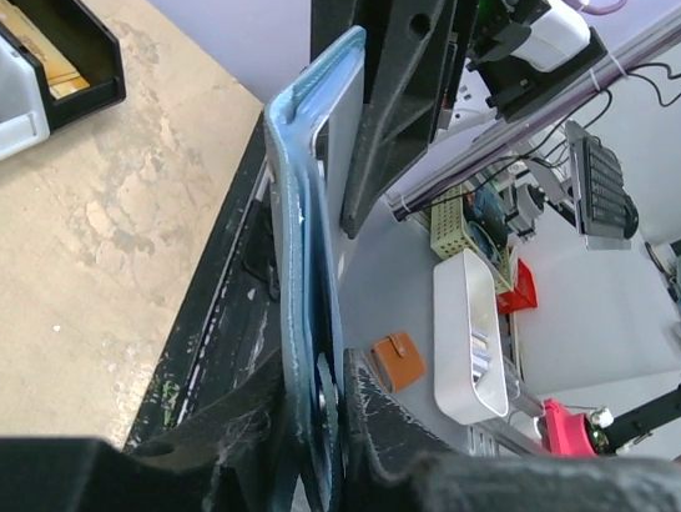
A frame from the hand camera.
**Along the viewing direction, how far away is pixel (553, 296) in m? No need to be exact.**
approx. 3.2 m

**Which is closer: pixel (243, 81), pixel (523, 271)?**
pixel (243, 81)

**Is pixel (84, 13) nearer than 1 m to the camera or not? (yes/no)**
yes

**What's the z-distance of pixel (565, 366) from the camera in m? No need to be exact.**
approx. 2.9 m

